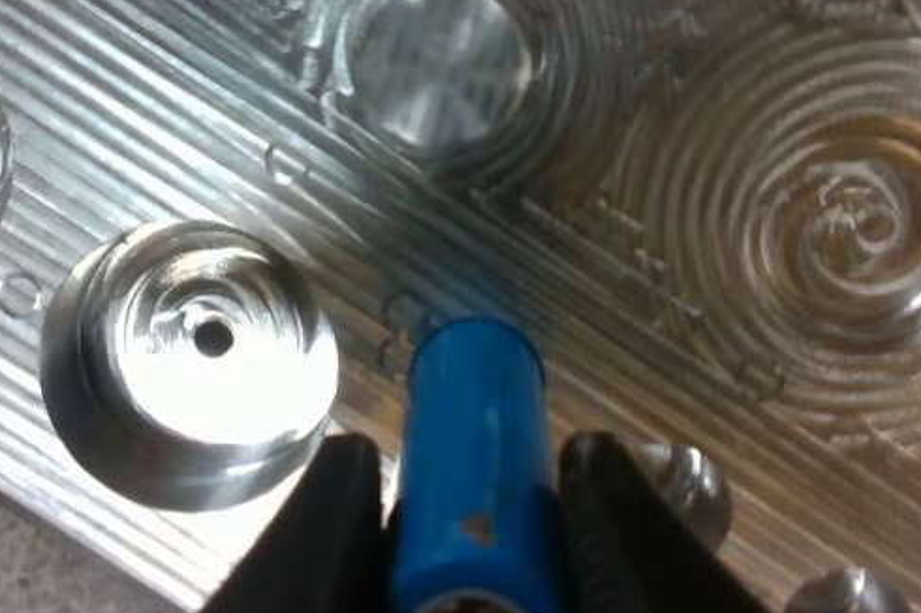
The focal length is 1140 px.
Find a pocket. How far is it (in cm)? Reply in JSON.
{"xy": [190, 361], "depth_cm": 16.0}
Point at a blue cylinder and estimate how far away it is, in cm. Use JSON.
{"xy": [472, 446], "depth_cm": 11.5}
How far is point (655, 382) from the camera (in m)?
0.156
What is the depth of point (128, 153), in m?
0.154
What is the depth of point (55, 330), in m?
0.158
